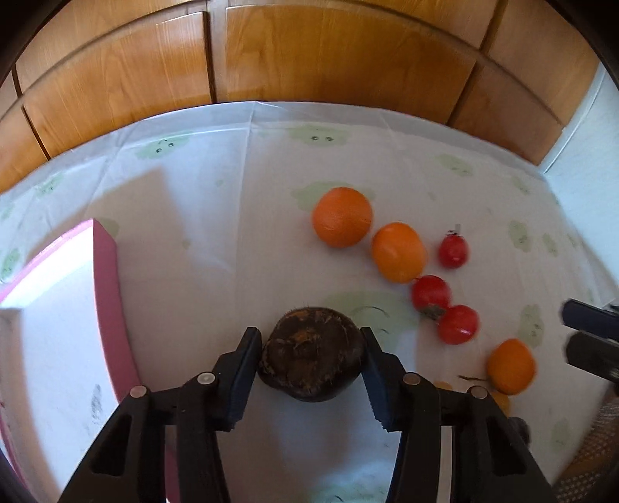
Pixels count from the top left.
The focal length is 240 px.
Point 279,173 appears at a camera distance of 19 centimetres.
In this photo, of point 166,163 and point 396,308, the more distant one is point 166,163.
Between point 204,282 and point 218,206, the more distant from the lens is point 218,206.
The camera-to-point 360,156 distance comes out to 21 centimetres.
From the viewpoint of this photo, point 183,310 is 13 centimetres away.
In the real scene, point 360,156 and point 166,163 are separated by 19 centimetres, point to point.
